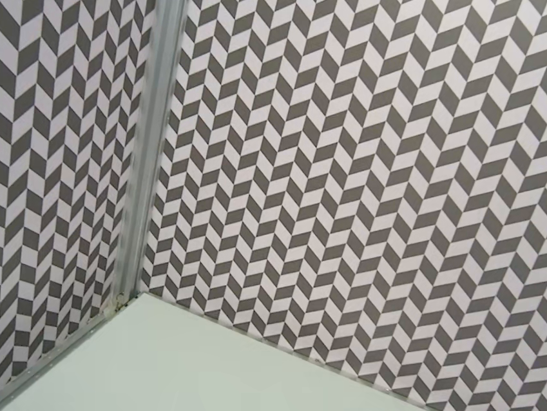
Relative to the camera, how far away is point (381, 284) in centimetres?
60.3

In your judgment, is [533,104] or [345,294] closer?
[533,104]

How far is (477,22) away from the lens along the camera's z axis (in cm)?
51.7

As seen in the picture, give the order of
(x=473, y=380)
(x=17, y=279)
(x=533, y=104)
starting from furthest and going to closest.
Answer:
(x=473, y=380) > (x=533, y=104) > (x=17, y=279)

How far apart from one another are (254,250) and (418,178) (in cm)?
23.6

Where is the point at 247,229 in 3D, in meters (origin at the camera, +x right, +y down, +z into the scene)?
(-0.037, 0.034, 0.620)

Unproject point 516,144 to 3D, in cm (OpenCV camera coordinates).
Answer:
(28.3, -6.7, 54.0)

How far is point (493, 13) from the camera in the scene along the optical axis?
1.681ft

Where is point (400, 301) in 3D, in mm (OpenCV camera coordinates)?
(169, 122, 602)

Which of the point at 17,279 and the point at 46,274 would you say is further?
the point at 46,274

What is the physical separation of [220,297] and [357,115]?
31.4 cm

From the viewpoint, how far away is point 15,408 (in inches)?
15.32

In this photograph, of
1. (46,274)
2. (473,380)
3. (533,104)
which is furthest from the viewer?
(473,380)

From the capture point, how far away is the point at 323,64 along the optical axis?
554mm

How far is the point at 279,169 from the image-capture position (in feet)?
1.95

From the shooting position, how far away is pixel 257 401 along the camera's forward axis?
0.50 metres

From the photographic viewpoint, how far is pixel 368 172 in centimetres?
57.5

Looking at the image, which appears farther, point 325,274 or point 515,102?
point 325,274

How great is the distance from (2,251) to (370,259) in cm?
44.1

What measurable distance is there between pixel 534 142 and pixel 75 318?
2.018 feet

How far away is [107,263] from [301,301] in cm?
28.8

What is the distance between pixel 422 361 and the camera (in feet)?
2.01

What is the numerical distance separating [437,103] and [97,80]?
400 mm
